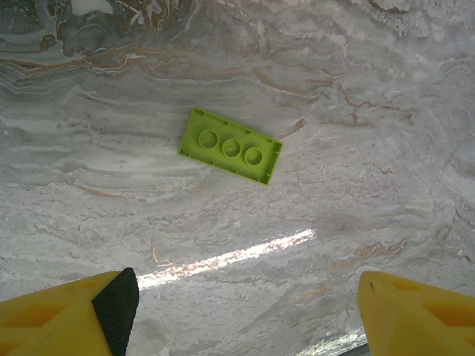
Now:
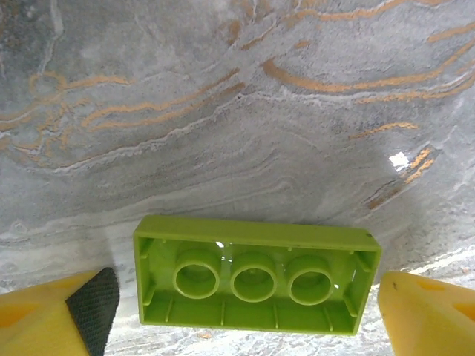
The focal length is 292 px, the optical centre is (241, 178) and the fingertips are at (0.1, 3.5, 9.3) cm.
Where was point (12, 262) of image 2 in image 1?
[108, 117]
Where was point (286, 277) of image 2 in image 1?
[244, 151]
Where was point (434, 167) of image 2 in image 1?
[304, 127]
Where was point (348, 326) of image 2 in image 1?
[265, 180]
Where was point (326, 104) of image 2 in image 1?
[271, 90]
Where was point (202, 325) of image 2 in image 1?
[204, 162]
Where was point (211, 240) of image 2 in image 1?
[221, 121]
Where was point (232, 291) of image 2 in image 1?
[222, 148]
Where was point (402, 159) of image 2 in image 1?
[293, 121]
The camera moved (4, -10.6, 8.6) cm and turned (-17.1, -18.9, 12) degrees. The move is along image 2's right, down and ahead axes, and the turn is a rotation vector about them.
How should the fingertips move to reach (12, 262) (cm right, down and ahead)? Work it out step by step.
Match in image 1: (108, 117)
Lens distortion: small
Without the rotation = (108, 117) rotated by (17.1, 18.9, -12) degrees = (187, 49)
Shift in y = 49 - 262 = -213 px
Pixels from centre = 49 - 178 = -129 px
Depth = (focal length * move down - pixels from centre * move ahead) / shift = (292 * (-10.6) - (-129) * 8.6) / (-213) = (-3095.2 - (-1109.4)) / (-213) = -1985.8 / (-213) = 9.3 cm
Right of the camera = (x - centre x) * depth / focal length = (12 - 241) * 9.3 / 292 = -7.3 cm
Down from the camera = (y - centre y) * depth / focal length = (262 - 178) * 9.3 / 292 = 2.7 cm
Offset = (right, down, depth) - fingertips = (-7.3, 2.7, 9.3) - (0.1, 3.5, 9.3) = (-7.4, -0.8, 0.0) cm
Is that point where the fingertips would close? no
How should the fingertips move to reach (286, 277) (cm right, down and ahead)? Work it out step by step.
Match in image 1: (244, 151)
Lens distortion: small
Without the rotation = (244, 151) rotated by (17.1, 18.9, -12) degrees = (332, 42)
Shift in y = 42 - 277 = -235 px
Pixels from centre = 42 - 178 = -136 px
Depth = (focal length * move down - pixels from centre * move ahead) / shift = (292 * (-10.6) - (-136) * 8.6) / (-235) = (-3095.2 - (-1169.6)) / (-235) = -1925.6 / (-235) = 8.2 cm
Right of the camera = (x - centre x) * depth / focal length = (286 - 241) * 8.2 / 292 = 1.3 cm
Down from the camera = (y - centre y) * depth / focal length = (277 - 178) * 8.2 / 292 = 2.8 cm
Offset = (right, down, depth) - fingertips = (1.3, 2.8, 8.2) - (0.1, 3.5, 9.3) = (1.2, -0.7, -1.1) cm
Is that point where the fingertips would close? maybe
